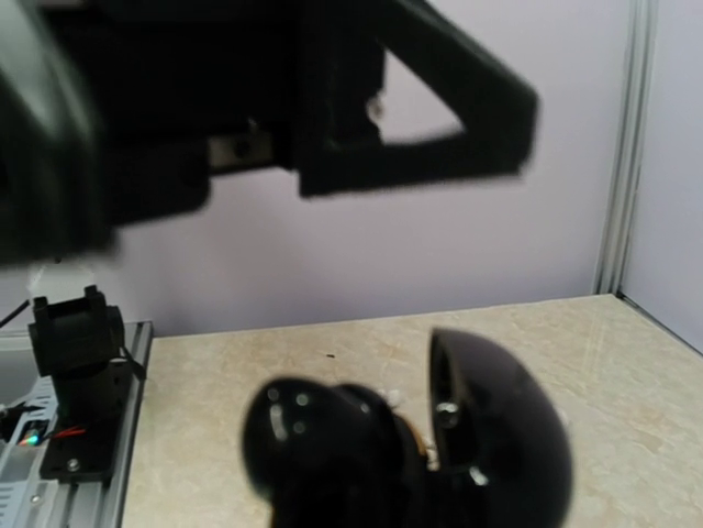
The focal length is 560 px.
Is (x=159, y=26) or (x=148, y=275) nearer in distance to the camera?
(x=159, y=26)

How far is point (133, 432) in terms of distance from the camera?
1.763 ft

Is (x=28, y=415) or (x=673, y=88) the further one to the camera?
(x=673, y=88)

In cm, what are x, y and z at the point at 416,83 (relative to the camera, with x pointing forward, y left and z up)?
(72.6, -9.5, 24.2)

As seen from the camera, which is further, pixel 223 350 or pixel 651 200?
pixel 651 200

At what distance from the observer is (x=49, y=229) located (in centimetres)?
5.4

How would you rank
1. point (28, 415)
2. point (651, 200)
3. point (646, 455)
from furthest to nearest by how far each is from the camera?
point (651, 200) > point (28, 415) > point (646, 455)

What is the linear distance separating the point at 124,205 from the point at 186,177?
1.7 centimetres

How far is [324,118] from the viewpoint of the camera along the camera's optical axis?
0.458 ft

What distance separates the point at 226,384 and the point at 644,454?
0.453 m

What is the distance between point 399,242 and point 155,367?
1.243ft

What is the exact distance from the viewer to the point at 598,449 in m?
0.515

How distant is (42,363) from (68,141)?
49.8 centimetres

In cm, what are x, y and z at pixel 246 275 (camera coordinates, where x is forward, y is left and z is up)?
(77.7, 13.9, -1.6)

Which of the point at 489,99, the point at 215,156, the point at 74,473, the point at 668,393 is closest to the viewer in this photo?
the point at 489,99

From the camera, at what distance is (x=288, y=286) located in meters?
0.796

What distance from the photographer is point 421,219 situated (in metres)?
0.804

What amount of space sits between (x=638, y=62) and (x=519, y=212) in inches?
11.81

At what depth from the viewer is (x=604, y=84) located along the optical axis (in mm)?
791

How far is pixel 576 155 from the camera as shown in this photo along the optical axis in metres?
0.824

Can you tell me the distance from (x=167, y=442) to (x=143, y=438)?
2.7 centimetres

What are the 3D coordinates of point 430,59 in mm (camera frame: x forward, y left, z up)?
(107, -17, 41)

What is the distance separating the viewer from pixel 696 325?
2.387 feet
